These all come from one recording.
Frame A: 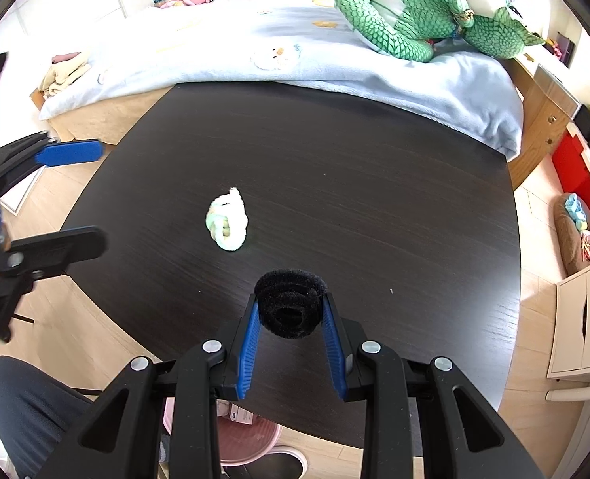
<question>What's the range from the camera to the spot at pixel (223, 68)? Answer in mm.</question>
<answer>324</answer>
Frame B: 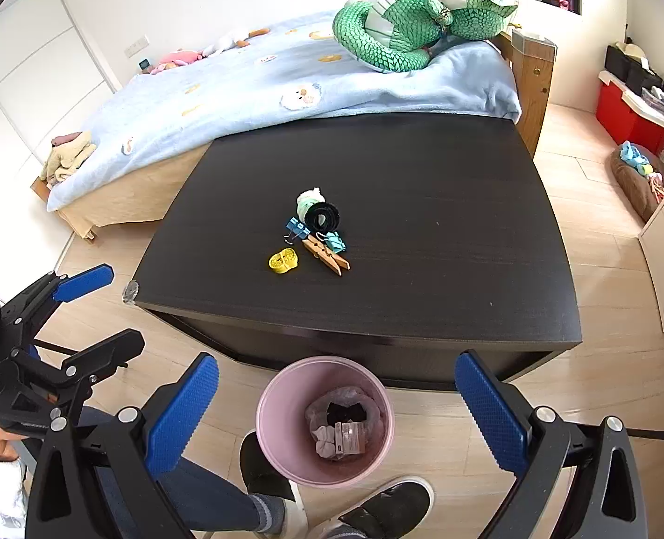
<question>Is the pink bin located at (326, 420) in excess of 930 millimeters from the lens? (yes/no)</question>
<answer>no</answer>
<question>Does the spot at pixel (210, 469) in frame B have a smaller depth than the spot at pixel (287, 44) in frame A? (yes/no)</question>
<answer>no</answer>
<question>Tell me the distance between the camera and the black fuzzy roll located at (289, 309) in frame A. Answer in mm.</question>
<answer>112</answer>
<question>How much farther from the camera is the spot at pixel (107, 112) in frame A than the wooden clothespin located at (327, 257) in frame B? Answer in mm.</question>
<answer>211</answer>
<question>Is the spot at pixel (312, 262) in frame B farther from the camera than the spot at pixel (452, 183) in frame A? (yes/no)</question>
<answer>yes</answer>
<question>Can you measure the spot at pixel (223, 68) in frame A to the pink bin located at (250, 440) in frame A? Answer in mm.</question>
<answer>661</answer>
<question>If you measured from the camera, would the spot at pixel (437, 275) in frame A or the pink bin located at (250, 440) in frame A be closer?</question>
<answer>spot at pixel (437, 275) in frame A</answer>
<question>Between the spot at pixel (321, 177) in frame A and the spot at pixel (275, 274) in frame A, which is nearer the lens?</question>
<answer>spot at pixel (275, 274) in frame A</answer>
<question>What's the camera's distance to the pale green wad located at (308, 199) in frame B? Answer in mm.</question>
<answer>320</answer>
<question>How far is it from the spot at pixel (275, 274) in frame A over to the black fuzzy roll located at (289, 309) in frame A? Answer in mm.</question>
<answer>18</answer>
